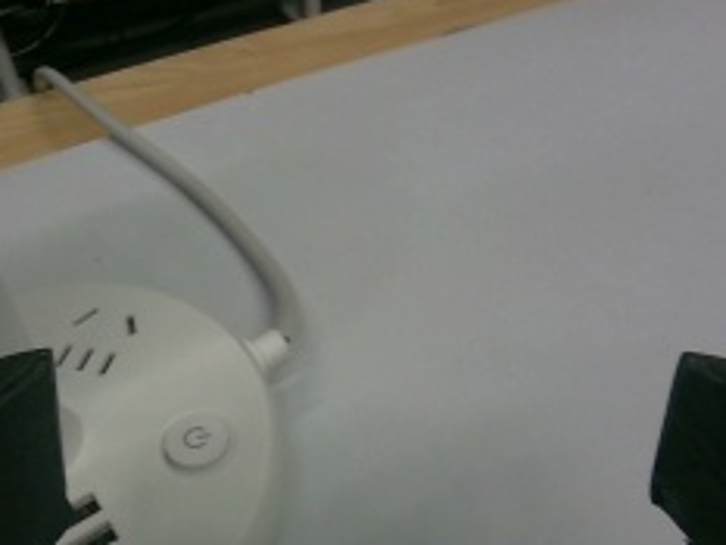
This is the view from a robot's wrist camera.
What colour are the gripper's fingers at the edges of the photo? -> The gripper's fingers are dark green.
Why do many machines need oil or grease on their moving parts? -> Oil or grease cuts friction, so the parts wear more slowly and stay cooler.
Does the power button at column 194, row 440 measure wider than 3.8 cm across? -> no
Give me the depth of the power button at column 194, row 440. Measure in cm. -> 16.0 cm.
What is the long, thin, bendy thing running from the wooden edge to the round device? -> It is a power cord.
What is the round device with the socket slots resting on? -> A pale tabletop
